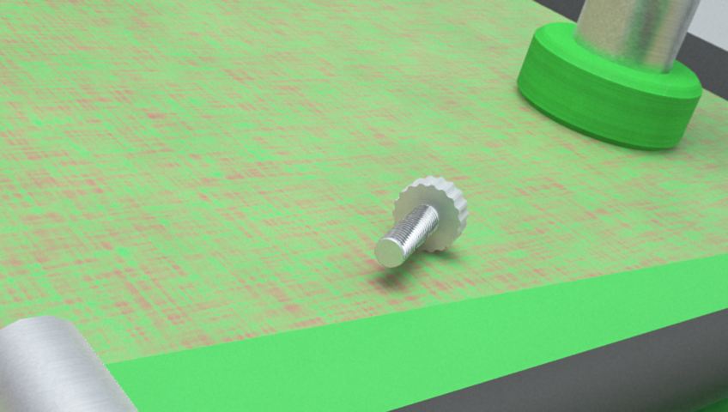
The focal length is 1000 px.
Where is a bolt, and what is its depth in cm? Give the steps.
Pixel: (423, 220)
Edges: (395, 201), (443, 249)
Span in pixels = sqrt((443 - 395)^2 + (249 - 201)^2) = 68 px
Actual span: about 2.2 cm
Depth = focal length * actual span / span in pixels = 1000 * 2.2 / 68 = 32.4 cm
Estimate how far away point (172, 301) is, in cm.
26.9
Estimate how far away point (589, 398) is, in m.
0.24
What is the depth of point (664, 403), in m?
0.26
